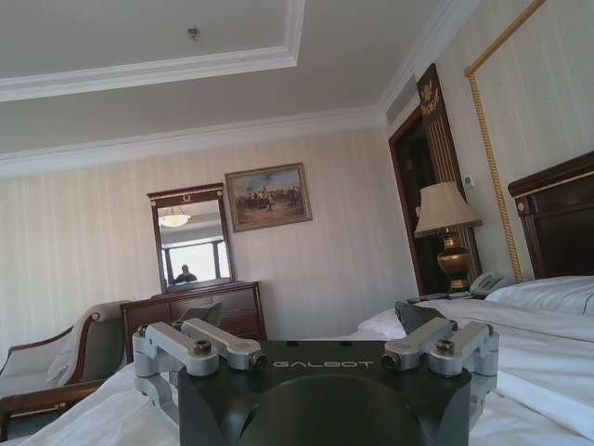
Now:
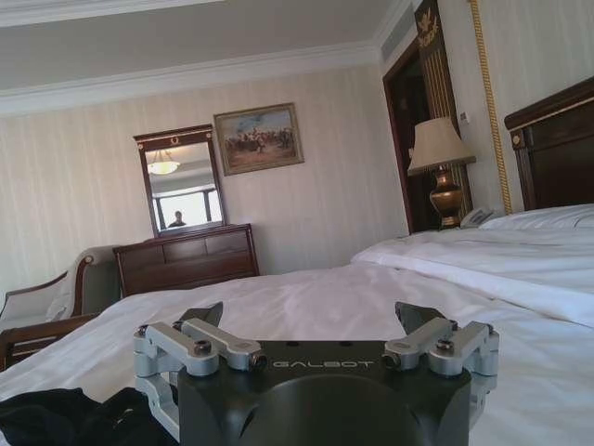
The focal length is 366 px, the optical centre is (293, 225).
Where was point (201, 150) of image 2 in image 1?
[212, 206]
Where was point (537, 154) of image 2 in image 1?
[543, 222]
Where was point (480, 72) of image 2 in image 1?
[482, 141]
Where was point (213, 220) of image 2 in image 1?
[222, 276]
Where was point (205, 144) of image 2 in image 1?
[216, 202]
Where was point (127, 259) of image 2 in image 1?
[133, 316]
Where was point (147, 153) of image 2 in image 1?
[159, 209]
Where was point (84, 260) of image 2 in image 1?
[91, 317]
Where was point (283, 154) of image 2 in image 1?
[292, 212]
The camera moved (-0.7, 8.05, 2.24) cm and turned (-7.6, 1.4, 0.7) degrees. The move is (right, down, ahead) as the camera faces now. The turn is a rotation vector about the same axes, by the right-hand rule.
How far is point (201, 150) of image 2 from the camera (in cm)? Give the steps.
In image 1: (212, 206)
Lens distortion: small
Corrected for the turn = (212, 206) rotated by (7.6, -1.4, -0.7) degrees = (201, 158)
Parallax in y = 158 − 150 = 8 px, too small to triangulate
Depth by eye ≈ 347.7 cm
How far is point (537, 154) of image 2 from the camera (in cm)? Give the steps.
In image 1: (543, 222)
Lens distortion: small
Corrected for the turn = (543, 222) rotated by (7.6, -1.4, -0.7) degrees = (532, 171)
Parallax in y = 171 − 154 = 17 px
Pixels from centre = 171 − 225 = -54 px
Depth = (focal length × move down − pixels from centre × move ahead) ÷ parallax = (366 × 8.05 − (-54) × 2.24) ÷ 17 = (2946.3 − (-120.96)) ÷ 17 = 3067.26 ÷ 17 = 180.4 cm
